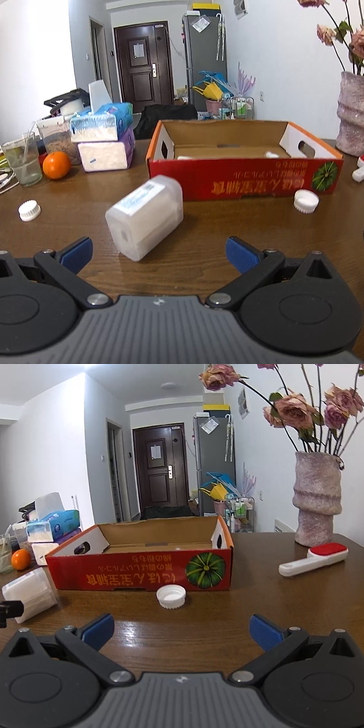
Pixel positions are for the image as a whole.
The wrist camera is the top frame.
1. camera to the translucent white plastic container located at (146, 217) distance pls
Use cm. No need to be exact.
21 cm
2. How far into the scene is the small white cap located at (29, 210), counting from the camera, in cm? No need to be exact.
30 cm
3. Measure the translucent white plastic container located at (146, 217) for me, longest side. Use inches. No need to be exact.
4 in
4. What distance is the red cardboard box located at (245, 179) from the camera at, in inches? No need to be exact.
11 in
